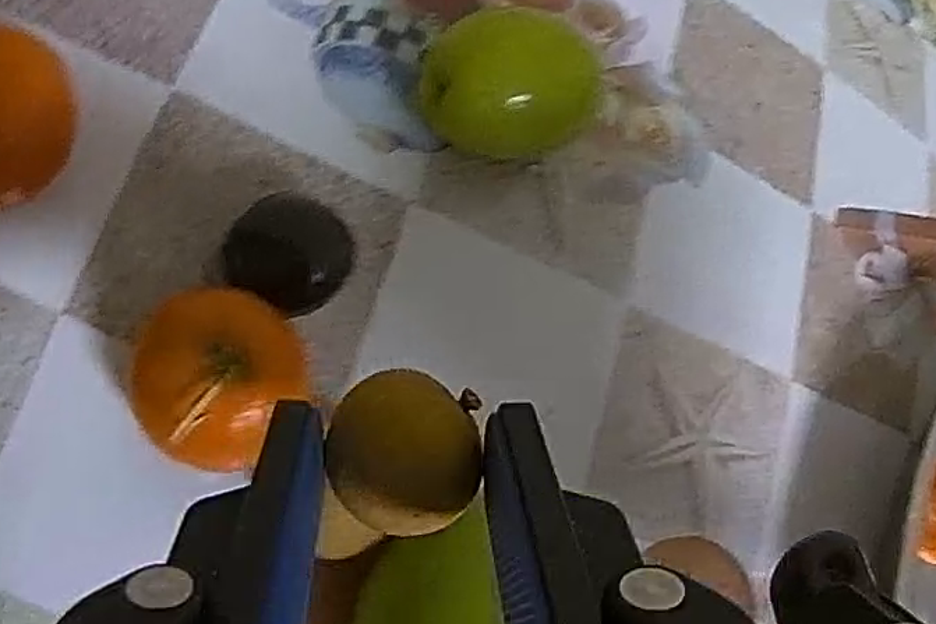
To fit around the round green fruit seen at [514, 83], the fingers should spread 4.6 cm.
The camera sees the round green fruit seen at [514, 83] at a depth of 19.8 cm.
